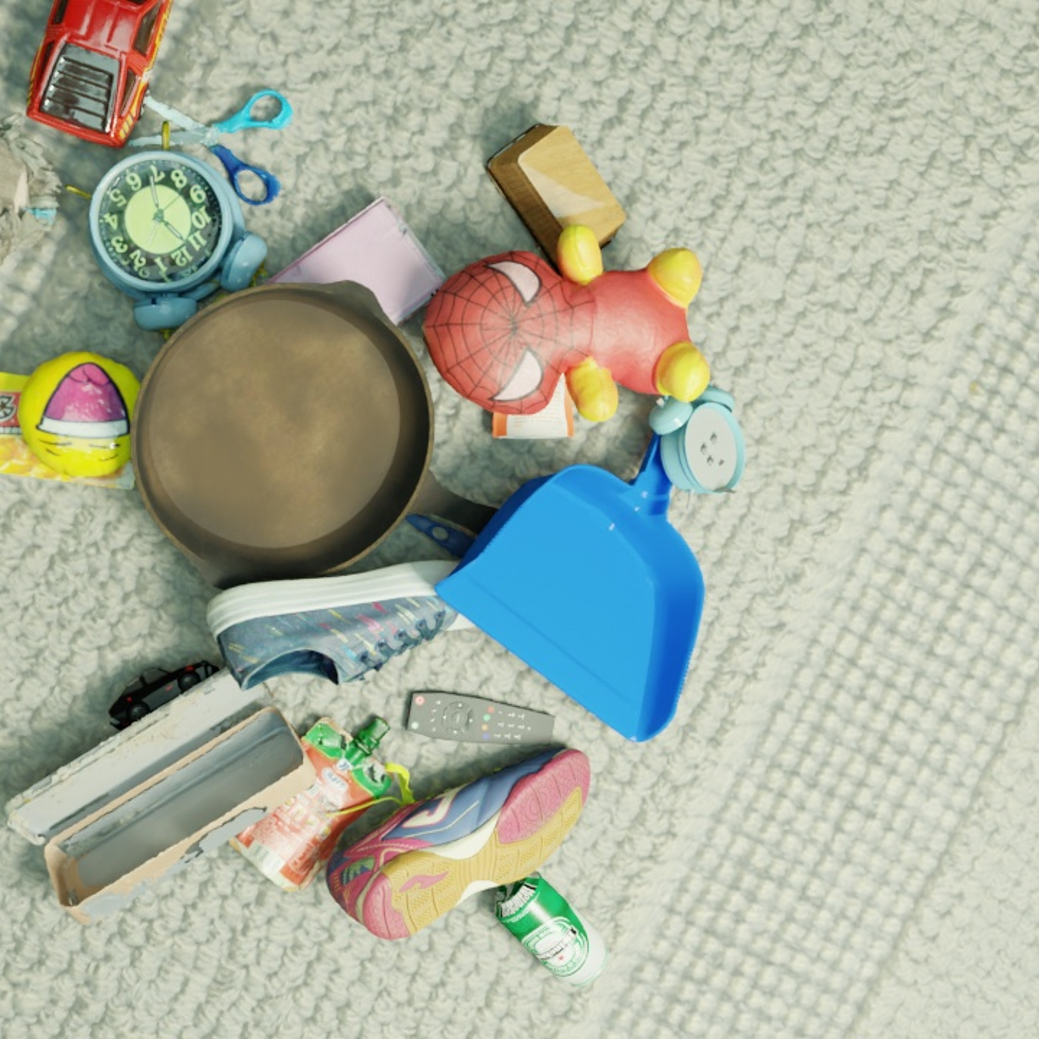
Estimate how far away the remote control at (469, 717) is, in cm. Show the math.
Edges: (405, 711), (553, 727)
Actual span parallel to the image plane ≈ 12.4 cm
Apparent span = √((553 − 405)² + (727 − 711)²) = 149 px
Focal length ≈ 1320 px
Depth = focal length × actual span ÷ apparent span = 1320 × 12.4 ÷ 149 = 109.9 cm
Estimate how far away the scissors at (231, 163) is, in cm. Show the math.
Edges: (144, 105), (291, 106)
Actual span parallel to the image plane ≈ 11.3 cm
Apparent span = √((291 − 144)² + (106 − 105)²) = 147 px
Depth = focal length × actual span ÷ apparent span = 1320 × 11.3 ÷ 147 = 101.5 cm
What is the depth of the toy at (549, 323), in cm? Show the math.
Edges: (422, 326), (688, 326)
Actual span parallel to the image plane ≈ 20.3 cm
Apparent span = 688 − 422 = 266 px
Depth = focal length × actual span ÷ apparent span = 1320 × 20.3 ÷ 266 = 100.7 cm
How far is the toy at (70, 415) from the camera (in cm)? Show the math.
Edges: (77, 352), (77, 478)
Actual span parallel to the image plane ≈ 9.3 cm
Apparent span = 478 − 352 = 126 px
Depth = focal length × actual span ÷ apparent span = 1320 × 9.3 ÷ 126 = 97.4 cm
